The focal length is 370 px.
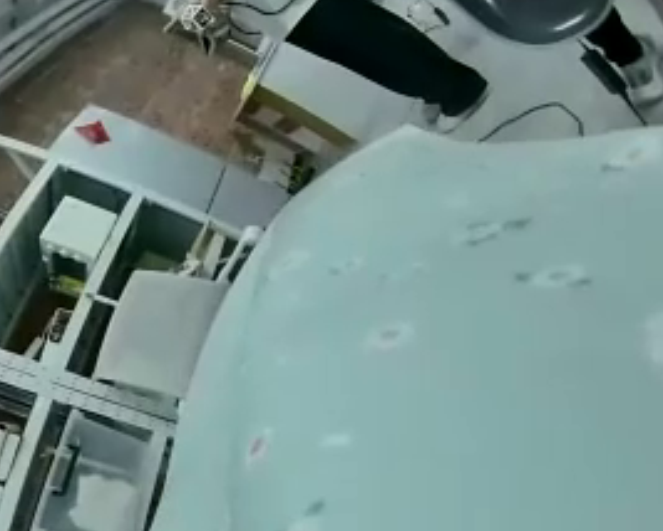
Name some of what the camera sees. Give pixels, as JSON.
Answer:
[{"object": "tablecloth", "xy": [597, 509]}]

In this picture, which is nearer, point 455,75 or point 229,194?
point 455,75

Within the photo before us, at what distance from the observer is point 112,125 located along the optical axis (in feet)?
5.919

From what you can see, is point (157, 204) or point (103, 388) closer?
point (103, 388)

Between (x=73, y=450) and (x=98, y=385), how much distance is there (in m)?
0.262

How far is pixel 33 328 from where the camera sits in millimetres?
1518

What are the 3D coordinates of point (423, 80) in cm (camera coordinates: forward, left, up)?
(149.9, -36.3, 72.2)

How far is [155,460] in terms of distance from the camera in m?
1.013

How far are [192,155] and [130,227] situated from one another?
0.638 metres

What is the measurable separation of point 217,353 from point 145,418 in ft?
2.670

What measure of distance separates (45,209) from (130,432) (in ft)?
4.005

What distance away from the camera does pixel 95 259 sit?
135.4 cm

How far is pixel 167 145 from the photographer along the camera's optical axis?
1.936 meters

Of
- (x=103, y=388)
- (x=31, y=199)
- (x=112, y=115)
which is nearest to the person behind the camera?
(x=103, y=388)

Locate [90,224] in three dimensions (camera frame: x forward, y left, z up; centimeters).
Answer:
(141.4, 98.7, 22.7)

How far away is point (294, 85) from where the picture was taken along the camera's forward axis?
2.356m

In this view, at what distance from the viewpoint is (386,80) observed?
153.0 centimetres

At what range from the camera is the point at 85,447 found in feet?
2.950
